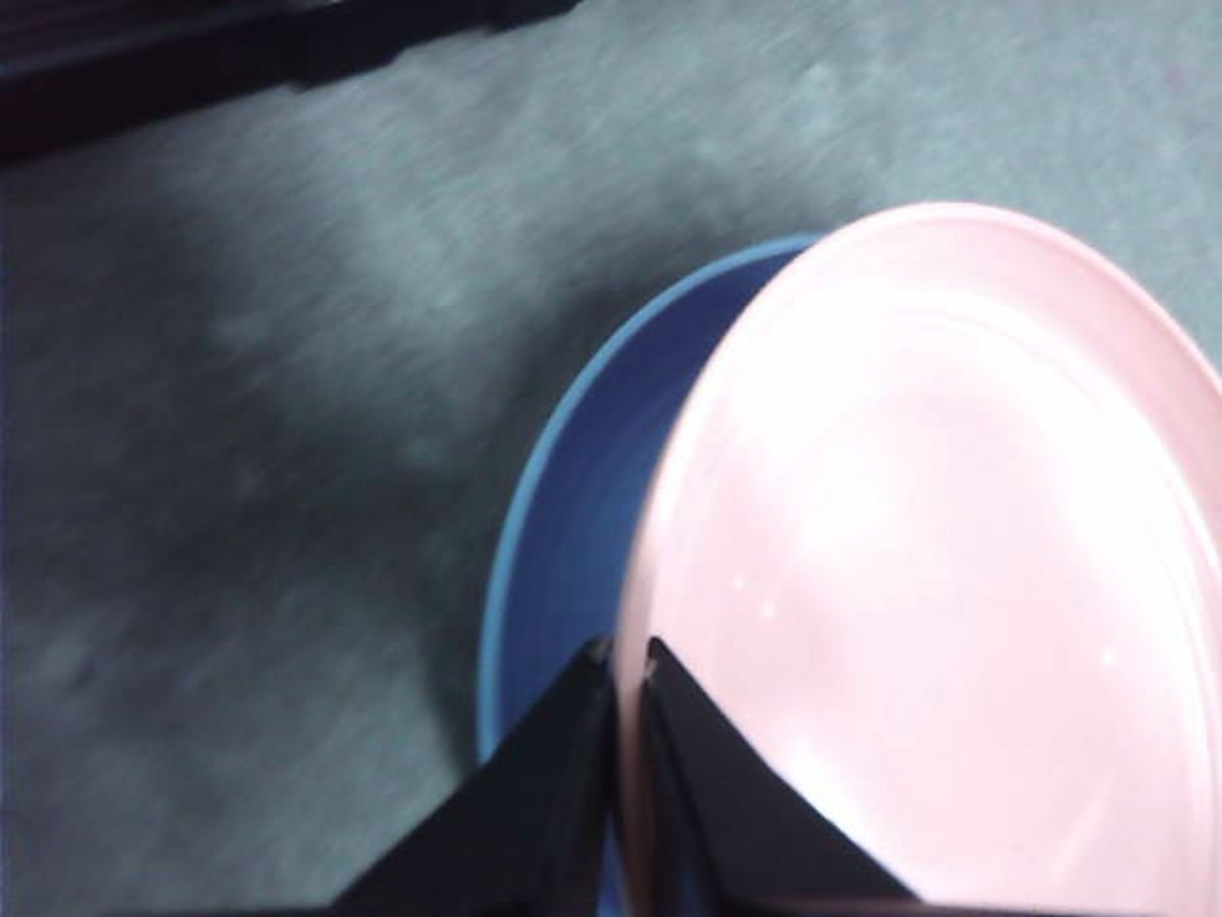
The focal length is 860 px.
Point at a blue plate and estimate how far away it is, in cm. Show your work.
Location: (569, 524)
Opposite edges: (477, 724), (716, 263)
Apparent size = sqrt((716 - 477)**2 + (724 - 263)**2) = 519 px
Real size ~ 10.3 cm
Depth = focal length * real size / apparent size = 860 * 10.3 / 519 = 17.1 cm
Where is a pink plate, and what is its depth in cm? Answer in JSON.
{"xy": [930, 530], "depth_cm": 16.0}
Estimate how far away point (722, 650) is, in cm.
12.7
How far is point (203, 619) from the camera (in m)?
0.164
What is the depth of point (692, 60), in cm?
23.6
